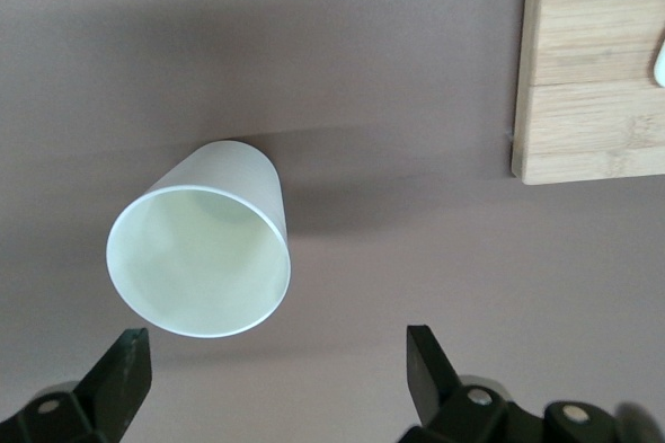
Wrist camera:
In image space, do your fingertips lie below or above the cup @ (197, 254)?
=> Below.
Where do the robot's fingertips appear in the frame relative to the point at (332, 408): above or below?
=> Above.
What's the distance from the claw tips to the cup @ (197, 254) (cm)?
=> 7.8 cm.
